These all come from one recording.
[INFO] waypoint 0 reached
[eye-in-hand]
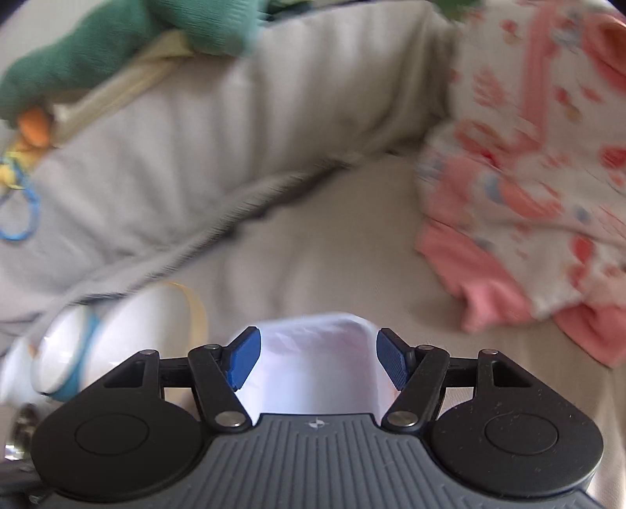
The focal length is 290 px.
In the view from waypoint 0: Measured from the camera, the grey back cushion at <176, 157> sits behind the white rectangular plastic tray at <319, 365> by 17 cm.
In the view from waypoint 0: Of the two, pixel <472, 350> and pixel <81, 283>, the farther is pixel <81, 283>.
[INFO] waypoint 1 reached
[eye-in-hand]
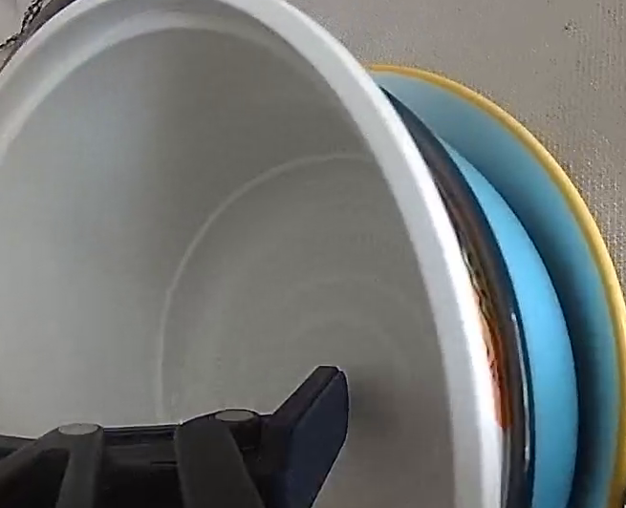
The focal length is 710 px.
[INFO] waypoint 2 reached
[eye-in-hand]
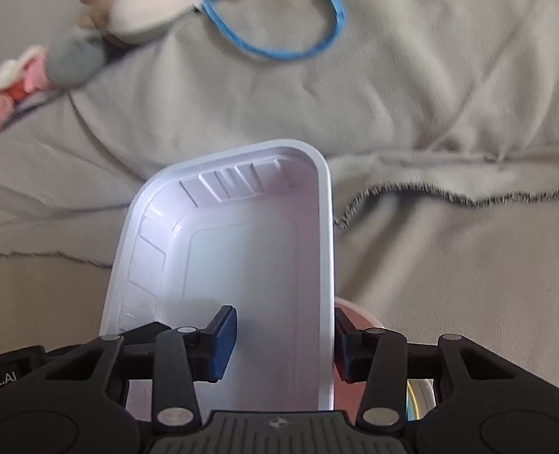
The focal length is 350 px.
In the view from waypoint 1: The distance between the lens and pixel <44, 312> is 15 cm.
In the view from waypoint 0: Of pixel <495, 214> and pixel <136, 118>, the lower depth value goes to pixel <495, 214>.
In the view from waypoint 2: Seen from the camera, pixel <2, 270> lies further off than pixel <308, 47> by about 28 cm.
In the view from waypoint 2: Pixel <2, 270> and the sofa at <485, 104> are 104 cm apart.
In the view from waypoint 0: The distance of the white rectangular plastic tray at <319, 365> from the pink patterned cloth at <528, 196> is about 23 cm.
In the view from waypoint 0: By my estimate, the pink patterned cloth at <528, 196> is 20 cm from the camera.
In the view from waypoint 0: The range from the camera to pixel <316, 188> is 42 cm.
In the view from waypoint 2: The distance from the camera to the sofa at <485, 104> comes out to 36 cm.
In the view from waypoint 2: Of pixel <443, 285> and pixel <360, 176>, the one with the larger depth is pixel <360, 176>.
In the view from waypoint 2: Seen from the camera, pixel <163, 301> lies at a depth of 17 cm.
